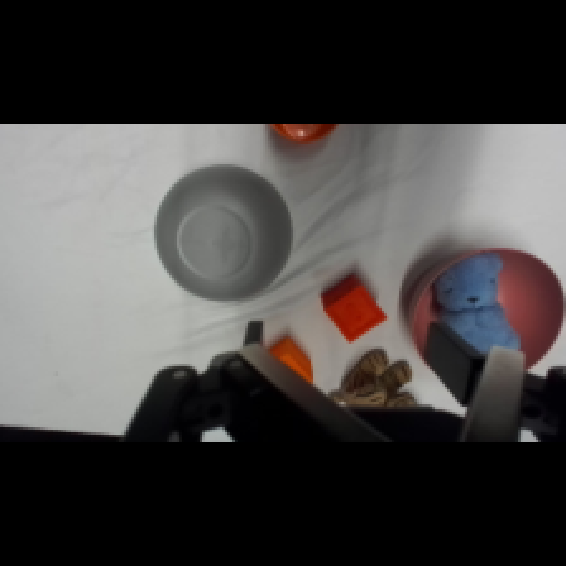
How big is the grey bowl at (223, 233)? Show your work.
Actual span ~ 16.1 cm
Edge pixels: (176, 185), (272, 281)
Apparent span = sqrt((272 - 176)**2 + (281 - 185)**2) = 136 px
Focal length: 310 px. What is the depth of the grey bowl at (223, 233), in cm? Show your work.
Distance from the camera = focal length * actual span / apparent span = 310 * 16.1 / 136 = 36.7 cm
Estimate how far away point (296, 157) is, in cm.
38.0
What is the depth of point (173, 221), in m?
0.345
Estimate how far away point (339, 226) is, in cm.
40.2
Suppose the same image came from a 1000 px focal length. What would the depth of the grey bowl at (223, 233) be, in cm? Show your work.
Distance from the camera = focal length * actual span / apparent span = 1000 * 16.1 / 136 = 118.4 cm
